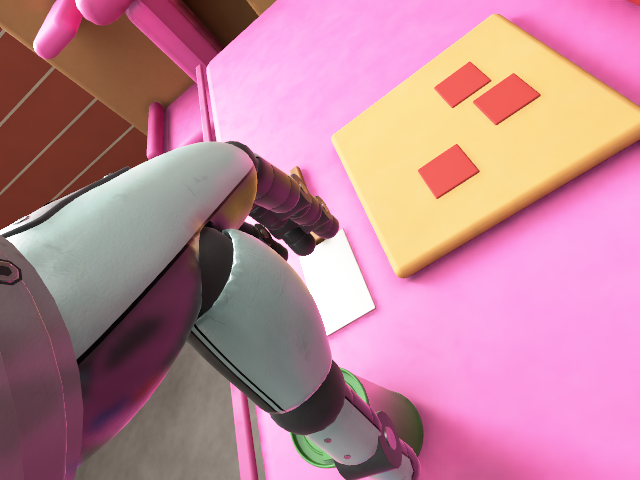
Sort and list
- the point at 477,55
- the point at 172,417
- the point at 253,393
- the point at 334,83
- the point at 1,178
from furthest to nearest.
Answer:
the point at 1,178 → the point at 172,417 → the point at 334,83 → the point at 477,55 → the point at 253,393

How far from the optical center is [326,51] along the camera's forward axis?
28.43 inches

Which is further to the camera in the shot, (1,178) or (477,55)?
(1,178)

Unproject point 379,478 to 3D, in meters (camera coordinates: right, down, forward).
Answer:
(0.019, 0.076, 0.130)

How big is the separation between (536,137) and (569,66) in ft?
0.285

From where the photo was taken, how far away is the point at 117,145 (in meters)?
2.345

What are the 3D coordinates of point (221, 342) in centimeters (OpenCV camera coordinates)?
(-2.2, 2.2, 8.9)

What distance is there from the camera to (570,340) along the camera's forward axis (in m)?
0.315

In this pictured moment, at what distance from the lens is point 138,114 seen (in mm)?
1606

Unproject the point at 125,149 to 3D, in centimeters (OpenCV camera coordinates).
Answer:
(-113.4, -52.8, 237.5)

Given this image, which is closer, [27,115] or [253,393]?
[253,393]

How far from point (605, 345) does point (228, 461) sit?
1.384 meters

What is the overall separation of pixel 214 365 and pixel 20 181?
9.373 feet

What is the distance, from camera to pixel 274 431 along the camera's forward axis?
1.396 ft

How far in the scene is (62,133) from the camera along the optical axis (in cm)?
221.5

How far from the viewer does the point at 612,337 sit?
11.84 inches

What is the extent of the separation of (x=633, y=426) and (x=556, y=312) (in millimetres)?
89

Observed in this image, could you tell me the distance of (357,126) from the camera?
54.9cm

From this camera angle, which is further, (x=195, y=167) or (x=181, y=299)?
(x=195, y=167)

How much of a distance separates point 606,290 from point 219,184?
0.331 meters

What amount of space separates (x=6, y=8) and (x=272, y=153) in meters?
1.220

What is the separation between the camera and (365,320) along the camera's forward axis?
42.5cm

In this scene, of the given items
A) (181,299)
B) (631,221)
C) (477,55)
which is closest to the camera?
(181,299)
